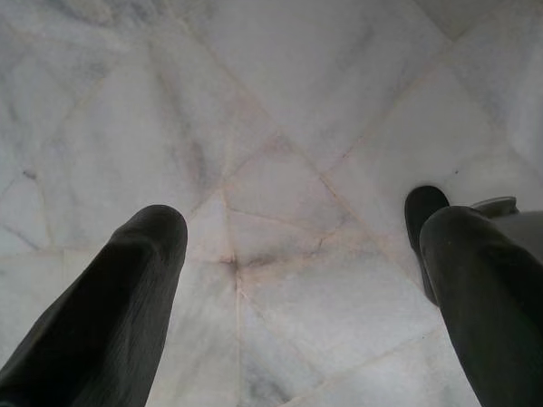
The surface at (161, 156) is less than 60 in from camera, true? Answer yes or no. Yes.
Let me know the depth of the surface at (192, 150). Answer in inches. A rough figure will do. 25
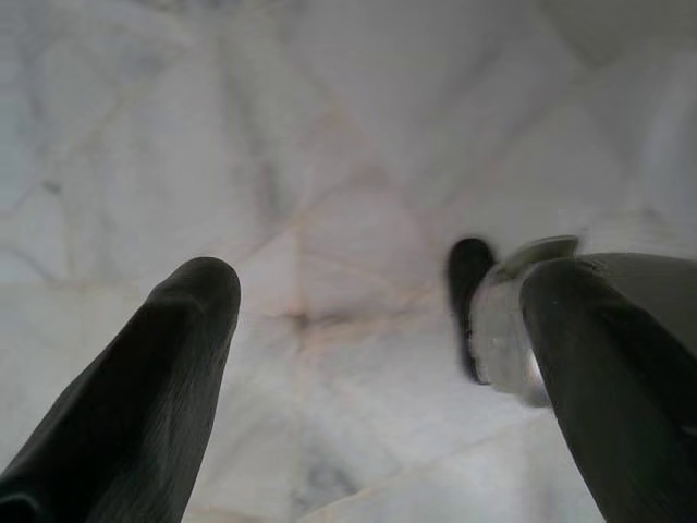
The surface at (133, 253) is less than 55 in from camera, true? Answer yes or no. Yes.
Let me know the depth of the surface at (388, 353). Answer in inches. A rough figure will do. 24
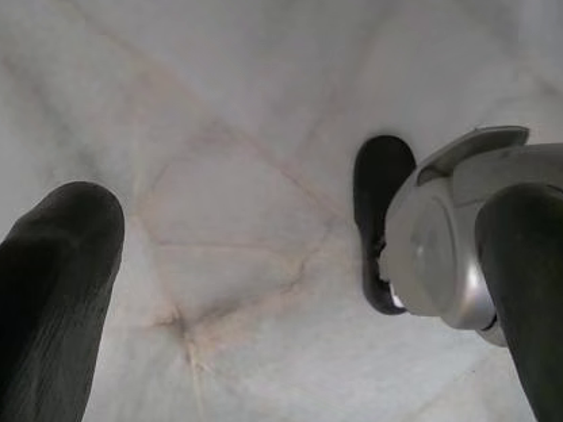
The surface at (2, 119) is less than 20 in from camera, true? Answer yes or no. No.
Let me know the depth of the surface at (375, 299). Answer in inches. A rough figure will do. 24
